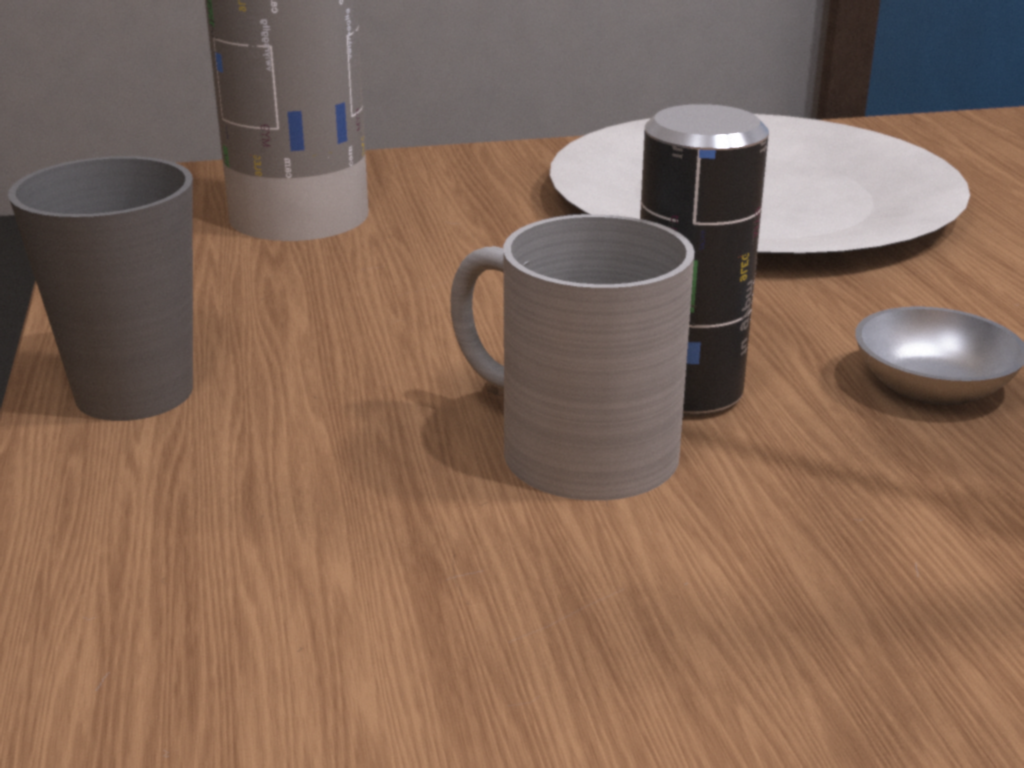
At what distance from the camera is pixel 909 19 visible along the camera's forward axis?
166.8 cm

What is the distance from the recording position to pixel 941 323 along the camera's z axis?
64.4cm

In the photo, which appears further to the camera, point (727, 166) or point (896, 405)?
point (896, 405)

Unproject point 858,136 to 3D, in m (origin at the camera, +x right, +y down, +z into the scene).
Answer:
(0.245, -0.175, 0.916)

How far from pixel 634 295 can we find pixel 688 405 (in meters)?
0.111

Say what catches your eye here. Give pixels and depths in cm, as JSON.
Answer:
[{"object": "mug", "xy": [587, 351], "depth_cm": 50.5}, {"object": "cup", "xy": [115, 278], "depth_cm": 55.4}]

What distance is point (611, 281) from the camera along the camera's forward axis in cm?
57.0

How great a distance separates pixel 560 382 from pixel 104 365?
21.1cm

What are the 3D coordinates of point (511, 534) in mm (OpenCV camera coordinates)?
(0, 60, 516)

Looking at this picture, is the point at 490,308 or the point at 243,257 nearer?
the point at 490,308

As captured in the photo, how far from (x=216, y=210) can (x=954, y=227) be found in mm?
467

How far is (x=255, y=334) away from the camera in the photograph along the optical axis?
2.213 ft

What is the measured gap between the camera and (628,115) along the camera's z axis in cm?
308.5

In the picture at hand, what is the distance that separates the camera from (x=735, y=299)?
57.1 centimetres

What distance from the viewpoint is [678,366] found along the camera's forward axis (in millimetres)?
528

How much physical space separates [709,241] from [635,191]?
12.08 inches

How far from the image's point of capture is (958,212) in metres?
0.779

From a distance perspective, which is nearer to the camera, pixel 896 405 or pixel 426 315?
pixel 896 405
